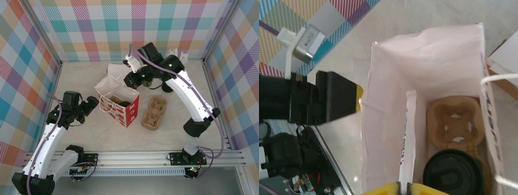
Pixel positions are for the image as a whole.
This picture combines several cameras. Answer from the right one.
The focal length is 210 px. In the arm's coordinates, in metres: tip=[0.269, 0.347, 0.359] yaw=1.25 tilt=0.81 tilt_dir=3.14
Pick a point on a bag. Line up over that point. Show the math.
Bag: at (388, 94)
Where the gripper would land: (451, 183)
Gap right in the image ≈ -0.060 m
Gap up in the image ≈ 0.108 m
Image right, in the arm's axes = (cos(yaw), sin(yaw)) = (cos(1.25), sin(1.25)) = (0.315, 0.949)
Image up, in the arm's axes = (-sin(yaw), cos(yaw)) = (-0.949, 0.315)
Move = gap right × image right + gap up × image up = -0.060 × (0.315, 0.949) + 0.108 × (-0.949, 0.315) = (-0.121, -0.023) m
New position = tip + move = (0.269, 0.347) + (-0.121, -0.023) = (0.148, 0.324) m
Length of the move = √((-0.121)² + (-0.023)²) = 0.123 m
Lined up before moving (within 0.02 m)? 0.123 ≥ 0.02, so no
